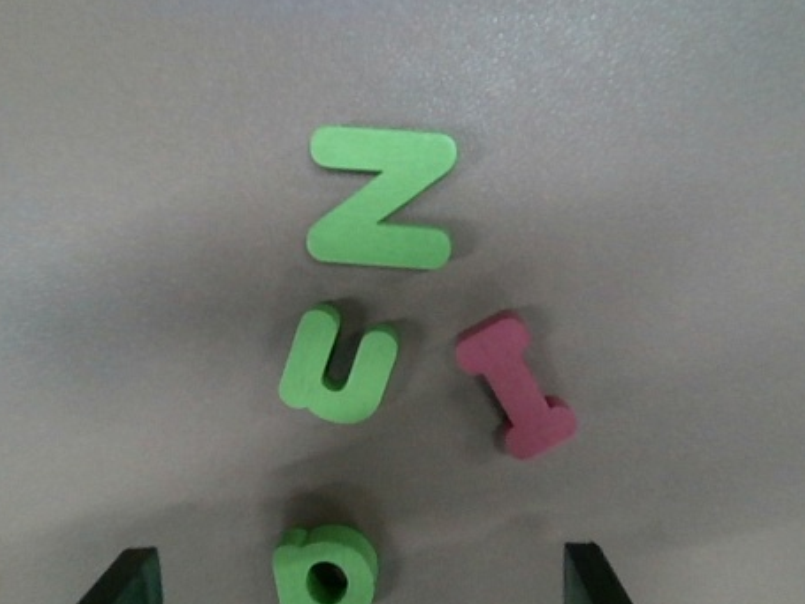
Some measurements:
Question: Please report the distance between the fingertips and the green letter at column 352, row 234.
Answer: It's 7.7 centimetres.

